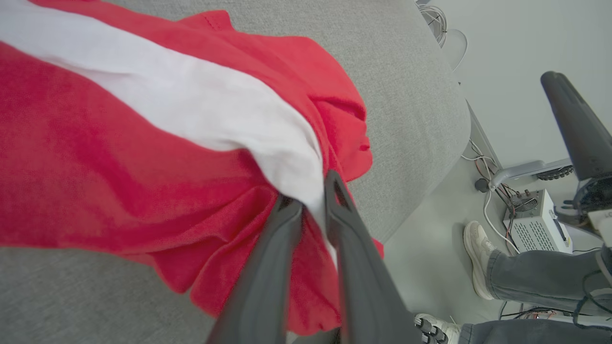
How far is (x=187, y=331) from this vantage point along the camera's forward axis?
0.12 meters

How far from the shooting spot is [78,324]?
0.301 ft

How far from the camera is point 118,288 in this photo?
0.10 metres

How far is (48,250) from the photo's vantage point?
90 millimetres

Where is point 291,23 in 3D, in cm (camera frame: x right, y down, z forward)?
(-1.2, -12.7, 20.7)

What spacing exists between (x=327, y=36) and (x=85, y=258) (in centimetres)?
24.7

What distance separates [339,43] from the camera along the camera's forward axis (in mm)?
239

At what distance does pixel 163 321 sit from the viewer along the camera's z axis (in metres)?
0.11

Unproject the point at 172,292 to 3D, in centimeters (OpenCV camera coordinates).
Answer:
(-6.9, 6.7, 11.9)

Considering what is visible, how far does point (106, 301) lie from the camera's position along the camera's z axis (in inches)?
3.89

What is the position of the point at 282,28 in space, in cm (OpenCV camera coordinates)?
(-2.0, -11.7, 19.7)

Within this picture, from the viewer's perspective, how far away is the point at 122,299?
0.10 meters

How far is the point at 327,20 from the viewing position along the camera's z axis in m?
0.24

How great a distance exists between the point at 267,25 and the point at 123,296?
20.1 centimetres
